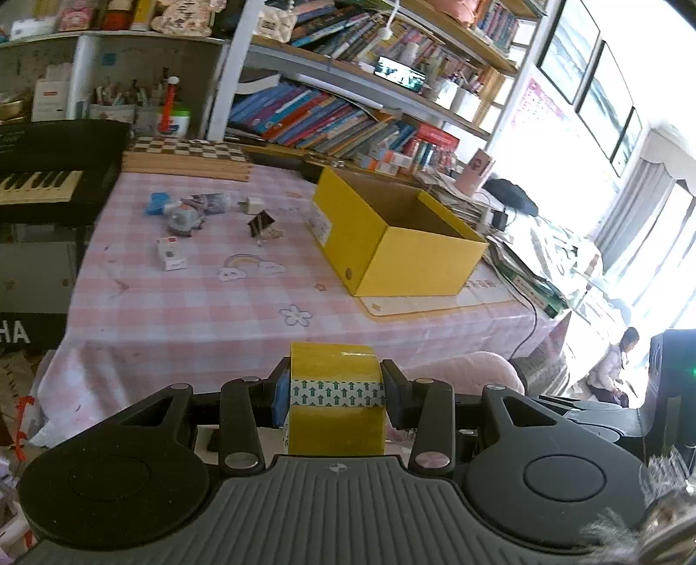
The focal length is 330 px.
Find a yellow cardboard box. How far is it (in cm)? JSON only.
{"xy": [387, 238], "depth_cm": 40.4}
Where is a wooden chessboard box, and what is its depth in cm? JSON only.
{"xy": [155, 155], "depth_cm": 53.8}
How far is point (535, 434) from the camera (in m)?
0.06
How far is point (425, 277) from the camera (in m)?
0.49
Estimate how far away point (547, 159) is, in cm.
163.6
